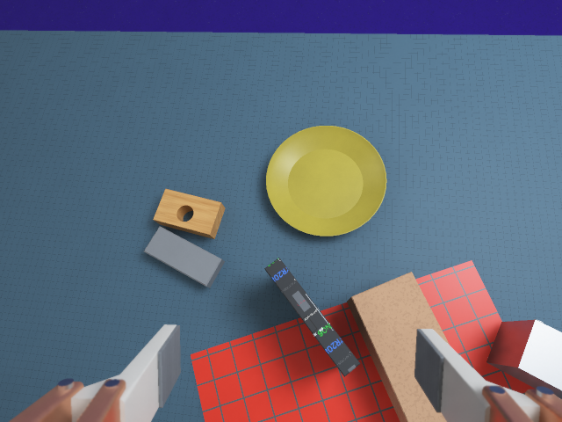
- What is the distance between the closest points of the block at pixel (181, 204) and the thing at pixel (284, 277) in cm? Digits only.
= 8.9
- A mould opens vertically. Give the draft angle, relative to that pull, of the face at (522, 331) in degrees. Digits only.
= 0
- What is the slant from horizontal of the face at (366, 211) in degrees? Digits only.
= 31
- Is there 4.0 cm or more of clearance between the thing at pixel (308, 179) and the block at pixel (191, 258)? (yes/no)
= yes
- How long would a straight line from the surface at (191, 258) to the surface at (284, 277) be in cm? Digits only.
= 13.6
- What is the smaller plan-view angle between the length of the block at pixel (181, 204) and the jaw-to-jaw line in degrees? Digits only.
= 15
